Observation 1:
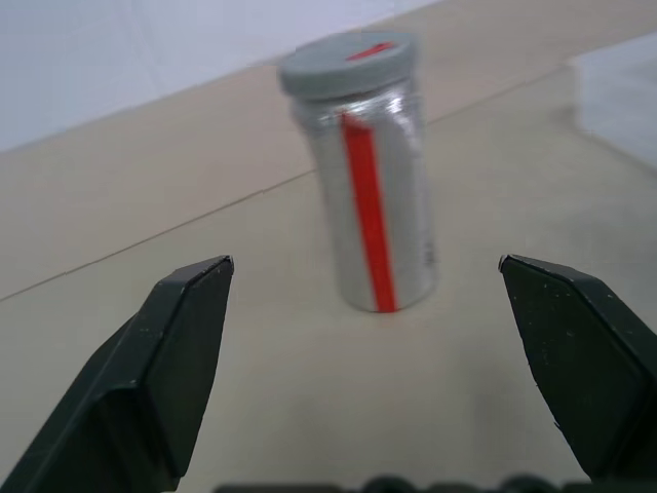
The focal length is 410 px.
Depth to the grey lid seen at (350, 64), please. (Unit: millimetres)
154 millimeters.
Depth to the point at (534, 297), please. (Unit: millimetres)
89 millimeters.
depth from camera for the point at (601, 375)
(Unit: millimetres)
66 millimeters.
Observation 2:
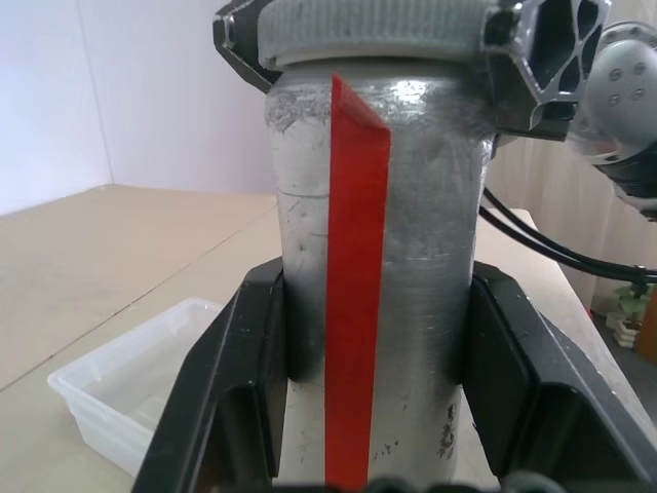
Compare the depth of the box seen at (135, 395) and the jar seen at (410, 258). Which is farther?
The box.
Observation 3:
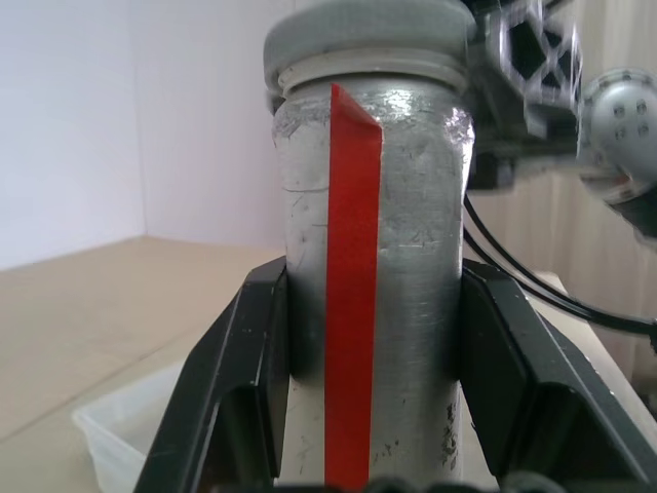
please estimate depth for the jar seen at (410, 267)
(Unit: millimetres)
74 millimeters.
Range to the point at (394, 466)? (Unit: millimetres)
81 millimeters.
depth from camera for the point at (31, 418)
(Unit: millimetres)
291 millimeters.
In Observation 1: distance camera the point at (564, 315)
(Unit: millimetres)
77 millimeters.
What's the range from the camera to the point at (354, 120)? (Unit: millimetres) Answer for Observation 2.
61 millimeters.
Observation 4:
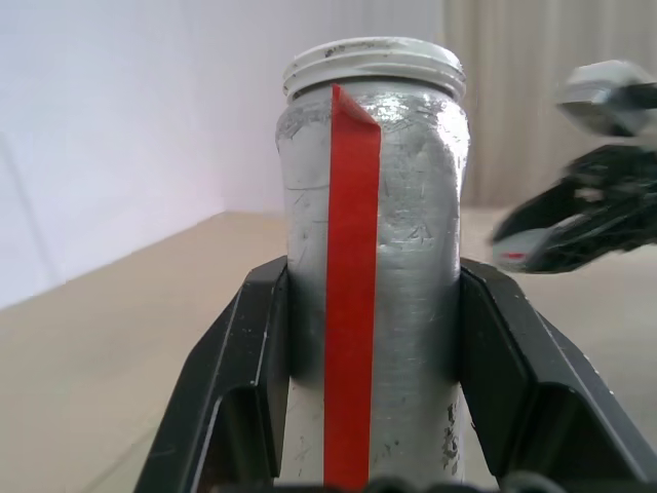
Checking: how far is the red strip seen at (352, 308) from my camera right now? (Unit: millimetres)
74 millimeters.
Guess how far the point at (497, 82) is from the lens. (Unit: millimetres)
856 millimeters.
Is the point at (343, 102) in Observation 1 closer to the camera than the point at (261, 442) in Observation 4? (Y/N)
N.
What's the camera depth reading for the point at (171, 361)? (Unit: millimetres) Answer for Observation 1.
64 millimeters.
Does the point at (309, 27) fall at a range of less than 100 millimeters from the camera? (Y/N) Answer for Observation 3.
Y.
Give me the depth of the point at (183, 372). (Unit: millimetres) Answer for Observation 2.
63 millimeters.
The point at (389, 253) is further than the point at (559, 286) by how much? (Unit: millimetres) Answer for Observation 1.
121 millimeters.
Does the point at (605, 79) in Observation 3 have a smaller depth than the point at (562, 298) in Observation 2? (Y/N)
Y.
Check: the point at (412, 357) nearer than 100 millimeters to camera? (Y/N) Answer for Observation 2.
Y.
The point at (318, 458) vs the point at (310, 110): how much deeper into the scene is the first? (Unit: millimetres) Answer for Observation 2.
21 millimeters.
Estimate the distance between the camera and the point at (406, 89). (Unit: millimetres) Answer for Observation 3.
73 millimeters.
